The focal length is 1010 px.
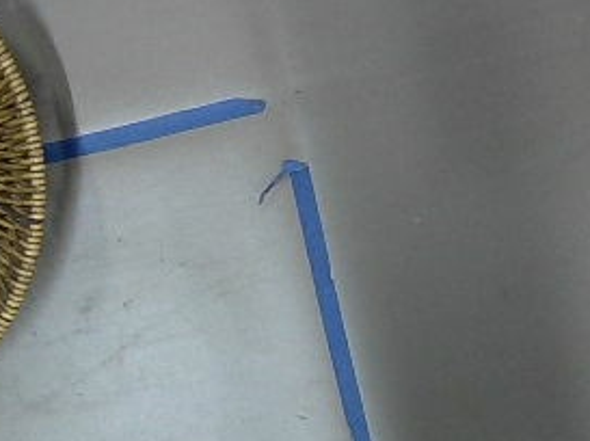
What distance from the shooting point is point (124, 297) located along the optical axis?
50.6 centimetres

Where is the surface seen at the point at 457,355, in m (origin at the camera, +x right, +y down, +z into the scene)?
(0.082, 0.068, 0.507)

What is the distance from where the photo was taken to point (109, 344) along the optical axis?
51.0cm

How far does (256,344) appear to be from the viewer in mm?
508

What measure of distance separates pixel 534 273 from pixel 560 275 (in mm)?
13

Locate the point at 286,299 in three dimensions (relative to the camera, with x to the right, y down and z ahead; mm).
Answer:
(-4, 40, 505)

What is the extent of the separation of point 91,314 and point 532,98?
0.242m

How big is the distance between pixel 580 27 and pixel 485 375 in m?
0.177

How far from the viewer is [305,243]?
50.0 cm

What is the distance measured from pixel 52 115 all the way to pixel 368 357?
0.197 m

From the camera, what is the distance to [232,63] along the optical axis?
489mm

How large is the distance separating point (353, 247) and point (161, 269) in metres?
0.096

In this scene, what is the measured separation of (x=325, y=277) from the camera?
1.650ft

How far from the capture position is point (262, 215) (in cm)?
49.9

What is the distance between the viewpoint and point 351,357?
1.668ft

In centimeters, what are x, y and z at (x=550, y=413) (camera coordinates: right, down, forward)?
(13.0, 9.9, 51.1)

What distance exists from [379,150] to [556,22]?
103mm

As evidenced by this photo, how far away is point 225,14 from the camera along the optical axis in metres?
0.485
